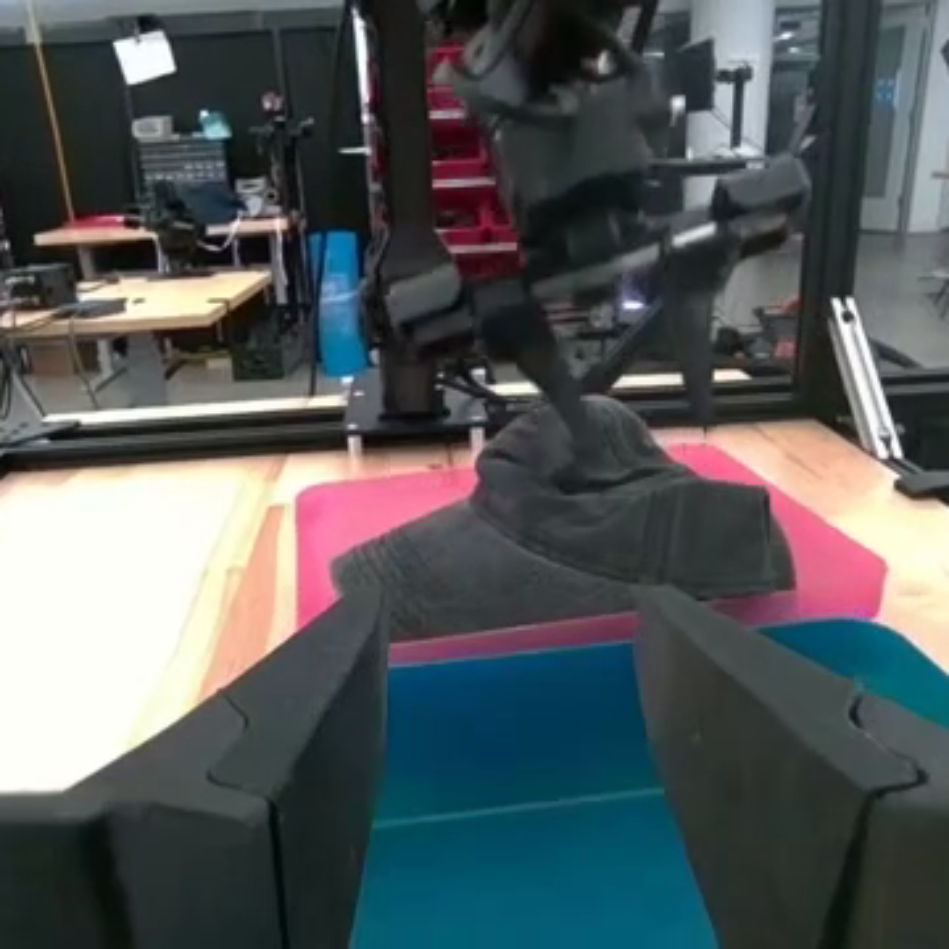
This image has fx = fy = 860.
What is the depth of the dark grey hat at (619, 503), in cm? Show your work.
Physical span ≈ 16.3 cm
Edge pixels: (384, 535), (749, 486)
Apparent span = √((749 − 384)² + (535 − 486)²) = 368 px
Distance from the camera = focal length × physical span ÷ apparent span = 860 × 16.3 ÷ 368 = 38.1 cm
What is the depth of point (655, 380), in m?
0.859
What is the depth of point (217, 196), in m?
3.378
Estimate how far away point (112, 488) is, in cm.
72.8
